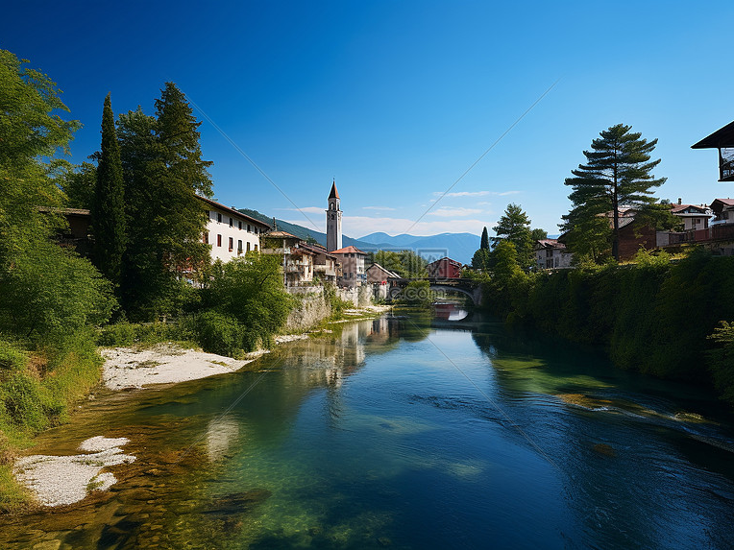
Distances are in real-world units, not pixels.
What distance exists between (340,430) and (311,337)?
26.4 m

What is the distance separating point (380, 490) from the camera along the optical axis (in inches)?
464

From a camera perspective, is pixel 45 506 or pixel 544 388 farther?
pixel 544 388

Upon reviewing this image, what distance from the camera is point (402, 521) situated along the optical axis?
10.4 m

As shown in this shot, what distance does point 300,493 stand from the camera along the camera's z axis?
11429mm

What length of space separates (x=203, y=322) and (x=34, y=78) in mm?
17459

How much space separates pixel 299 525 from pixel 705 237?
30.6 metres

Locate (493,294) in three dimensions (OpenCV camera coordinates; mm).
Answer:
(22412, 3443, 71039)

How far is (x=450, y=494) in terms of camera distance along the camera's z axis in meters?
11.6

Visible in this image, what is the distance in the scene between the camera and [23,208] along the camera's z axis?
738 inches

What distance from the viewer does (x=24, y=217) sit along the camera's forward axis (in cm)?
1915

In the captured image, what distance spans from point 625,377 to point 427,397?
1294 cm

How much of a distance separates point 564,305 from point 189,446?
38.7m

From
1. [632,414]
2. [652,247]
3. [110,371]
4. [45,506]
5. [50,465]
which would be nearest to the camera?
[45,506]

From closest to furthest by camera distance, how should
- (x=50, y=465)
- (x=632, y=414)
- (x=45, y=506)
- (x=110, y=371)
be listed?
(x=45, y=506)
(x=50, y=465)
(x=632, y=414)
(x=110, y=371)

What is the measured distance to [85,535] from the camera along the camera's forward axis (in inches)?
355

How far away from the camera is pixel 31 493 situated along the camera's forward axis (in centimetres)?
1024

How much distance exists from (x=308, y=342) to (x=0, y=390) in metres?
27.0

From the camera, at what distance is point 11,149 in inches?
718

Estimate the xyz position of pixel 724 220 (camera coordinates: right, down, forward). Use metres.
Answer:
(33.01, -5.03, 37.09)

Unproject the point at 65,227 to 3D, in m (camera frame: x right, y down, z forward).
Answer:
(-18.04, -2.87, 23.79)

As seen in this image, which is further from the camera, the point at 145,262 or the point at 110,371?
the point at 145,262

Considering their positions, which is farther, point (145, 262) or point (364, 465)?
point (145, 262)
